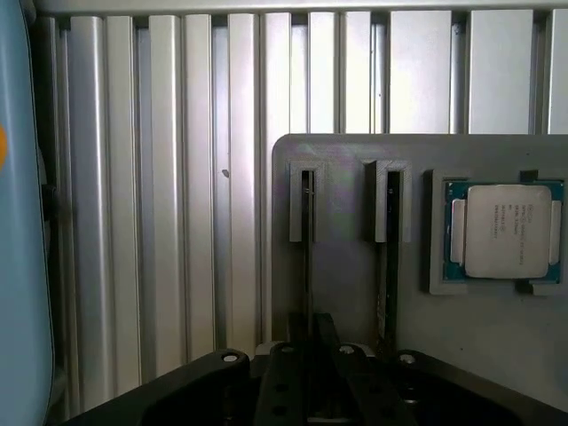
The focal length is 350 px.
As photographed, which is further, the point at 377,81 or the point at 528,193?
the point at 377,81

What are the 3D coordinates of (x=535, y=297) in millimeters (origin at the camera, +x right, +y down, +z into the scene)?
(123, 40, 169)

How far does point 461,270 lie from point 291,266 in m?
0.079

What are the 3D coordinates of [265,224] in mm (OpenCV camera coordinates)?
(-9, 4, 178)

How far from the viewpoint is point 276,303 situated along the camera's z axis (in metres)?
0.174

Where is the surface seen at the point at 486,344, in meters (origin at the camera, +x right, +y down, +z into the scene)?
(0.101, 0.063, 0.171)

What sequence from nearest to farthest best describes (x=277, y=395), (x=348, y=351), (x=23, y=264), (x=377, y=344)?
1. (x=277, y=395)
2. (x=348, y=351)
3. (x=23, y=264)
4. (x=377, y=344)

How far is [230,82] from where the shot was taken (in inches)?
6.93

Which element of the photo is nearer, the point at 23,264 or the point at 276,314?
the point at 23,264

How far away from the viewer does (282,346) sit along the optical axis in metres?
0.113

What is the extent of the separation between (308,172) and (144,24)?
11.8 centimetres

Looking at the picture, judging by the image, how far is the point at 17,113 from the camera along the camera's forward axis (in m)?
0.140

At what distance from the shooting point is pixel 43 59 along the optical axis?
17.7cm

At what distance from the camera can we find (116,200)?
18.0 cm

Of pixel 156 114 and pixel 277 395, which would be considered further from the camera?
pixel 156 114

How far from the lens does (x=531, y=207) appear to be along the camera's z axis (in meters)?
0.154

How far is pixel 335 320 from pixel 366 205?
0.059 m

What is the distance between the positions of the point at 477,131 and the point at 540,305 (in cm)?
9.1

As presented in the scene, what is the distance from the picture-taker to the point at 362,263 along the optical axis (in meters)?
0.170

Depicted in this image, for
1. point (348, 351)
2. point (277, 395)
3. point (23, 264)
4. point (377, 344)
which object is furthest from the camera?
point (377, 344)

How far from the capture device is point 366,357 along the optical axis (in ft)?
0.340

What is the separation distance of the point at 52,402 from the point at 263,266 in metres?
0.114

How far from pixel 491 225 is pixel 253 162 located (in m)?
0.115
